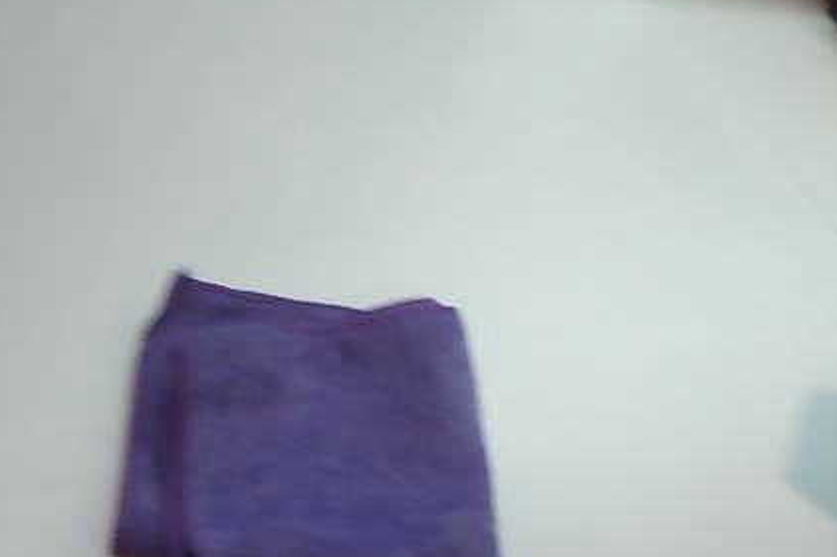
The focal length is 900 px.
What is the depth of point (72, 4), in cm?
56.3
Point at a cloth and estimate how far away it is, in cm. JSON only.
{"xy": [304, 450], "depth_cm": 40.4}
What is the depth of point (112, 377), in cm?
40.9
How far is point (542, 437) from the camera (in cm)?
46.9
